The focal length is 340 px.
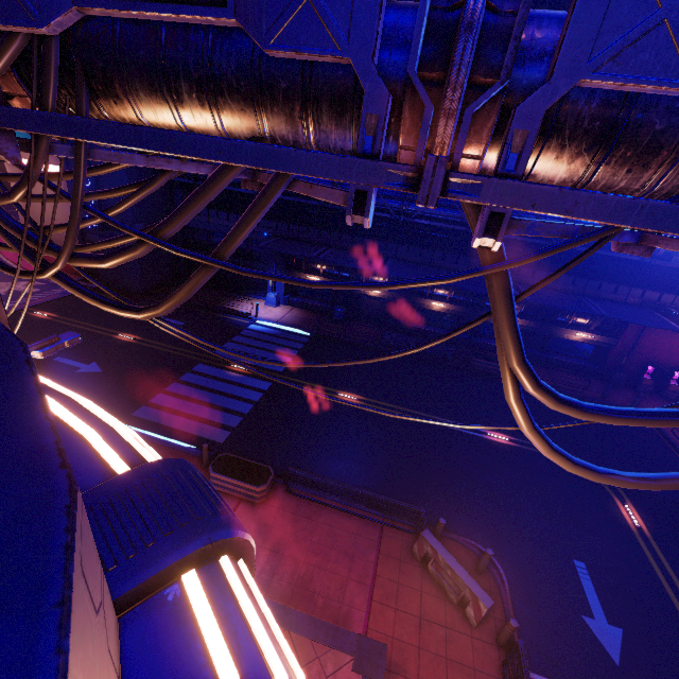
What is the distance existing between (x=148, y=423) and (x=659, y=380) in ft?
102

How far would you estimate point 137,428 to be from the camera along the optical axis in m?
14.6

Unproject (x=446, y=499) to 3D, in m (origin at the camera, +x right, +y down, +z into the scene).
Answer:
(4.24, 6.35, 13.51)

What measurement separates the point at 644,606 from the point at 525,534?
3.57 metres

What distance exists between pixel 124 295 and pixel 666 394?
40.0m

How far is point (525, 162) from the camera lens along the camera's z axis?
8.08 ft

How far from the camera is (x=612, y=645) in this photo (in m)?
9.73

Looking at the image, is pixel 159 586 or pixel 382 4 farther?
pixel 382 4

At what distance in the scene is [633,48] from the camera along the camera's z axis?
6.88 ft

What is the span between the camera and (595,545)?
1255 centimetres

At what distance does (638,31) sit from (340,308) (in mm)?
25039

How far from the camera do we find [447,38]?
2.62m

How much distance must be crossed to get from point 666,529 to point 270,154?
64.8 feet

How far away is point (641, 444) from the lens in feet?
60.9

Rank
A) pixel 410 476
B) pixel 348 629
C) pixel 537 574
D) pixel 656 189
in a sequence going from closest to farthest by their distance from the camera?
pixel 656 189
pixel 348 629
pixel 537 574
pixel 410 476

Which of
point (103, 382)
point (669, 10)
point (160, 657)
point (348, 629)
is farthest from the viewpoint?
point (103, 382)

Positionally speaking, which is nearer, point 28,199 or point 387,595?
point 28,199

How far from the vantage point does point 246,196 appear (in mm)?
27344

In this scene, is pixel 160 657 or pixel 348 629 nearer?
pixel 160 657

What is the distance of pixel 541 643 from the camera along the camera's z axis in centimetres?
954

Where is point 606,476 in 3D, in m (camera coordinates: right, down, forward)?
(3.38, 1.74, 4.30)

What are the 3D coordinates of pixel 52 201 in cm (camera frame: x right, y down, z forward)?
(-467, -225, 553)

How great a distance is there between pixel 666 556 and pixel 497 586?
7473mm
